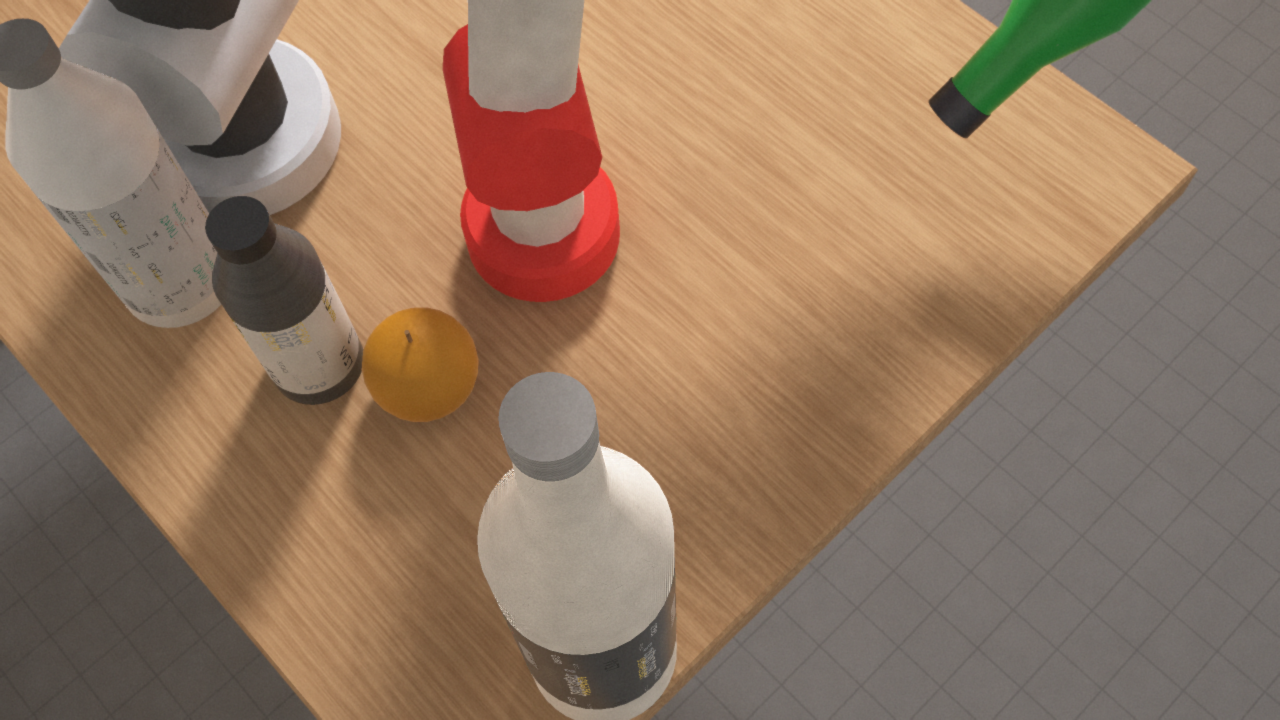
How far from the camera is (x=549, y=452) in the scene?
397 millimetres

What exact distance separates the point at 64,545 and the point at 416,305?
82.4 centimetres

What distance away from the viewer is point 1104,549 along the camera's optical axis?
135.5cm

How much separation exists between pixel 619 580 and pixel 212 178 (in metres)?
0.42

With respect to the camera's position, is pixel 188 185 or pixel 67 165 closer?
pixel 67 165

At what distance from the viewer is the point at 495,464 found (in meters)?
0.72

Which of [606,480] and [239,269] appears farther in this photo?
[239,269]

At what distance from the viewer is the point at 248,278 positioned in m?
0.63

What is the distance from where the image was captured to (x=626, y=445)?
72.2 centimetres

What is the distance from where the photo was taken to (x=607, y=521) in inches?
18.09

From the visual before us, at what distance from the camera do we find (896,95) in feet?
2.69

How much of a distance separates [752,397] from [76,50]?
0.40 metres

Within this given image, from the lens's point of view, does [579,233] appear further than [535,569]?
Yes

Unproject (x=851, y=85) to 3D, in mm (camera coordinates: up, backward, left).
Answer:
(173, -824, -133)

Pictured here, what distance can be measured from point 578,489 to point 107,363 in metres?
0.44

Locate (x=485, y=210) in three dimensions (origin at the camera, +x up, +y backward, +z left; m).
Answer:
(0.086, -0.750, 0.088)

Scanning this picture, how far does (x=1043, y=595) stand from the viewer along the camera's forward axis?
1336 millimetres
